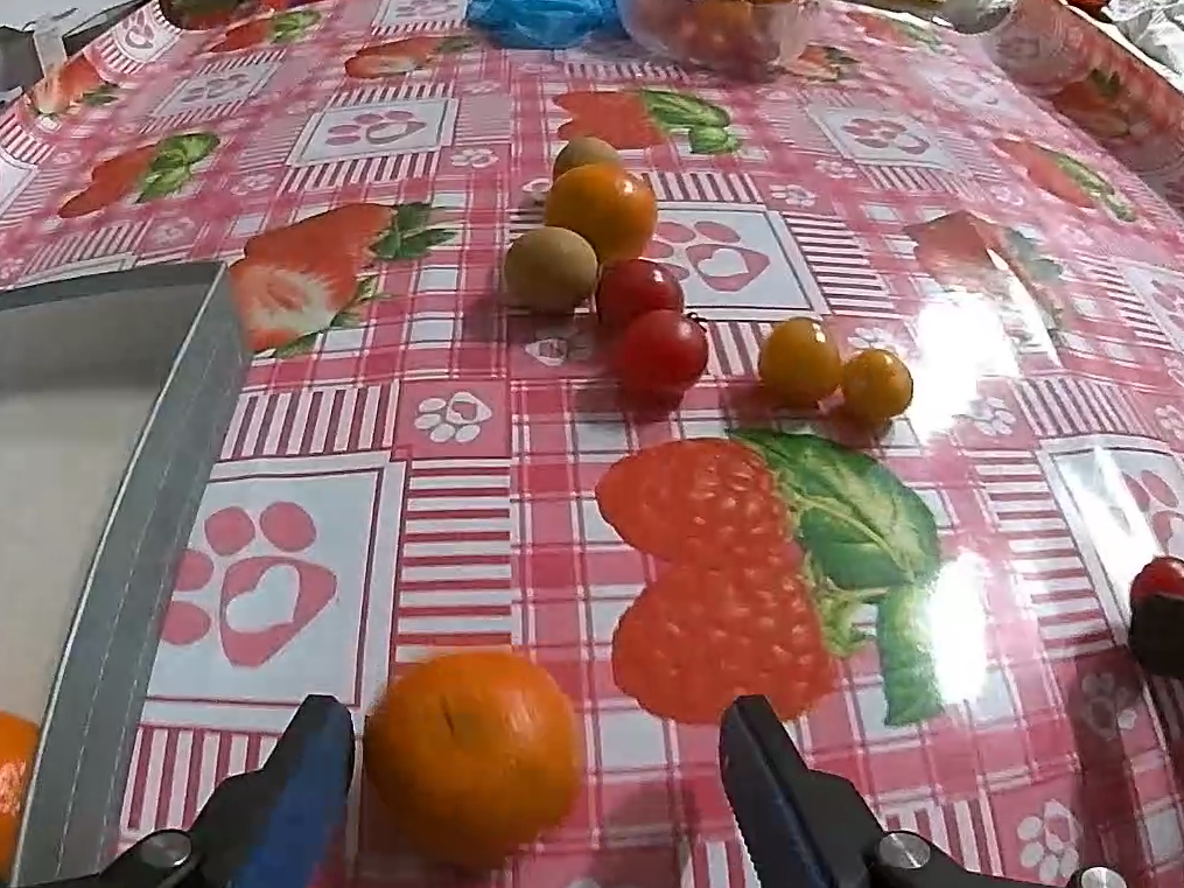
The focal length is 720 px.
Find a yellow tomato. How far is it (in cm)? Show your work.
Pixel: (804, 363)
Edges: (772, 329), (824, 399)
Size in pixels = sqrt((824 - 772)^2 + (399 - 329)^2) = 87 px
True size ≈ 2.3 cm
Depth = focal length * true size / size in pixels = 720 * 2.3 / 87 = 19.0 cm
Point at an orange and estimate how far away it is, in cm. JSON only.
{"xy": [473, 736], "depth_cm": 10.0}
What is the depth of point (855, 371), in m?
0.177
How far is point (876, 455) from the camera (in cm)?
17.7
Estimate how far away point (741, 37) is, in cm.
33.0
